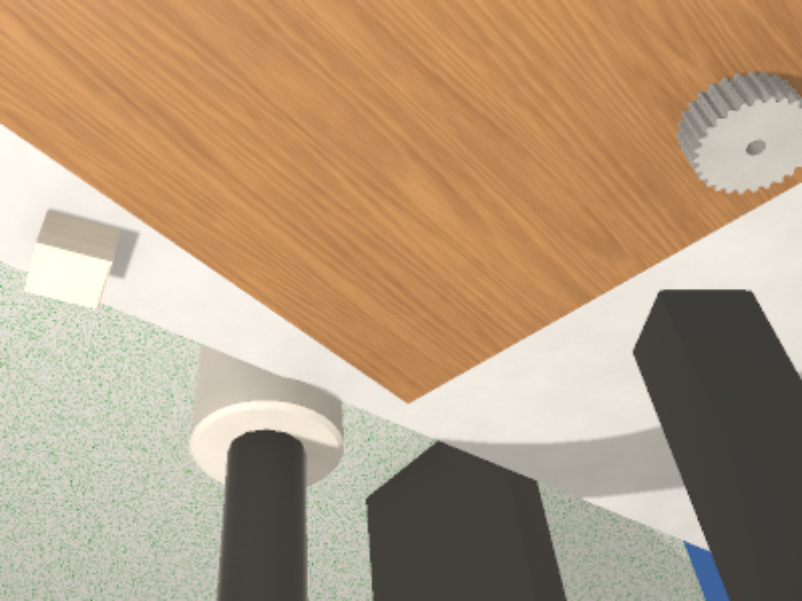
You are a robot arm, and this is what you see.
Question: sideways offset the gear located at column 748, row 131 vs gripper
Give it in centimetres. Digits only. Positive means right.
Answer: +19.3

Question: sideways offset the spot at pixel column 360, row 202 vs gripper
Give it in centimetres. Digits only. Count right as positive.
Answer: +3.8

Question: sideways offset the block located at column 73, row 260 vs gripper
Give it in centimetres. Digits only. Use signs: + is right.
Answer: -9.5

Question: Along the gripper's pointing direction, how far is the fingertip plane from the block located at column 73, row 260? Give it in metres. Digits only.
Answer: 0.193

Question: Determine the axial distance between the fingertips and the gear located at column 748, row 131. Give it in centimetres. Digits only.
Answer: 19.6

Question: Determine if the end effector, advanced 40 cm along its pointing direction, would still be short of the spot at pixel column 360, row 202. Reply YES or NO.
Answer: NO

